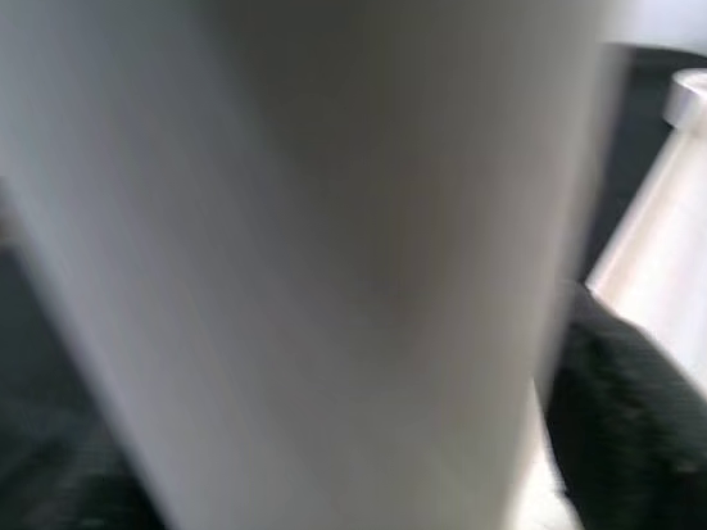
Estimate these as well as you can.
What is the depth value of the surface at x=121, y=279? 5 centimetres.
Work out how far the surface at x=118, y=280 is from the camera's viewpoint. 5 centimetres.
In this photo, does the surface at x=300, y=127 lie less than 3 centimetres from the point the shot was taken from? Nope.
